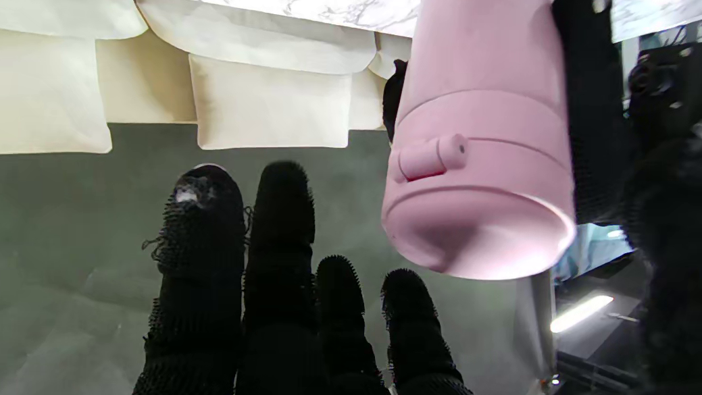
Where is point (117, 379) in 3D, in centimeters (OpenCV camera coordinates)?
(-30.8, 24.0, 49.0)

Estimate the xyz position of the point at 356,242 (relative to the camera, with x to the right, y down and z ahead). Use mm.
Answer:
(12, 98, 805)

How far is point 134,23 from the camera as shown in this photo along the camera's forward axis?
510 millimetres

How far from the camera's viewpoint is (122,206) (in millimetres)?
504

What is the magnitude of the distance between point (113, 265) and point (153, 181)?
0.405 ft

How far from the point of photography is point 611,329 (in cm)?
380.6

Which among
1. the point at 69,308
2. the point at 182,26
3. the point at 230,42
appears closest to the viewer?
the point at 69,308

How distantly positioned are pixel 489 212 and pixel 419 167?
2.1 cm

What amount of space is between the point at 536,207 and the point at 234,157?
0.592 metres

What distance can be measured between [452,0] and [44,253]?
530mm

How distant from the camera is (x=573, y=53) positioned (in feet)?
0.447

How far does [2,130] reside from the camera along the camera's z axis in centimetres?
42.1

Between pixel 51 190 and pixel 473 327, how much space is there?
3.391 ft

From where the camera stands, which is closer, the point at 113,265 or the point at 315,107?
the point at 113,265

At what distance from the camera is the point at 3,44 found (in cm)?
42.2

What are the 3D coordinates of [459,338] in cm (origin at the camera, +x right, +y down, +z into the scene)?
(30.3, 39.2, 102.8)

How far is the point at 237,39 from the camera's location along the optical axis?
0.602 m

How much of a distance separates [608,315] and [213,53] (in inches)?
188.82

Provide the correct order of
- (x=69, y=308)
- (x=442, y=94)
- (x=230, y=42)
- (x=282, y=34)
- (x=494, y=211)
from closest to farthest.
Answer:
(x=494, y=211) → (x=442, y=94) → (x=69, y=308) → (x=230, y=42) → (x=282, y=34)

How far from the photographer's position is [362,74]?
0.781 m

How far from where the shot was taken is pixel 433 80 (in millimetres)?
118

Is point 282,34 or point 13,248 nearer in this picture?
point 13,248

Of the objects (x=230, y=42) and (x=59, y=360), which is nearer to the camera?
(x=59, y=360)
